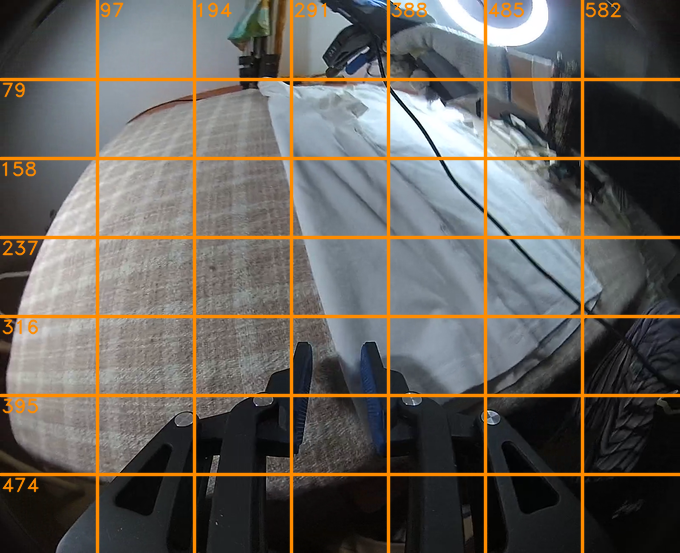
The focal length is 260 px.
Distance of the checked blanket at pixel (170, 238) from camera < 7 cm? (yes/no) no
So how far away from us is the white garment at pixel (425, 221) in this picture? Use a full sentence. The depth of the white garment at pixel (425, 221) is 19.0 cm.
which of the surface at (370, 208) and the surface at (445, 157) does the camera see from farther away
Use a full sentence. Of the pair the surface at (370, 208) and the surface at (445, 157), the one farther out is the surface at (445, 157).
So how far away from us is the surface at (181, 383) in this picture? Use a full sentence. From the lens, the surface at (181, 383) is about 11.5 cm away.
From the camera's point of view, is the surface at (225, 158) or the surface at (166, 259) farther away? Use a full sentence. Of the surface at (166, 259) and the surface at (225, 158), the one with the larger depth is the surface at (225, 158).
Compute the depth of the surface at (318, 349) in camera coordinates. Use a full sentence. The distance between the lens and the surface at (318, 349) is 13.6 cm.
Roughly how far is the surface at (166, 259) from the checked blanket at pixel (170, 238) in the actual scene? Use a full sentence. As the crow flies, the surface at (166, 259) to the checked blanket at pixel (170, 238) is 2.0 cm.
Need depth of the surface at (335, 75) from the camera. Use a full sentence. The surface at (335, 75) has a depth from the camera of 30.1 cm.
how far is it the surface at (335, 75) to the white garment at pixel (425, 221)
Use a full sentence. From the surface at (335, 75) to the white garment at pixel (425, 221) it is 29.3 cm.
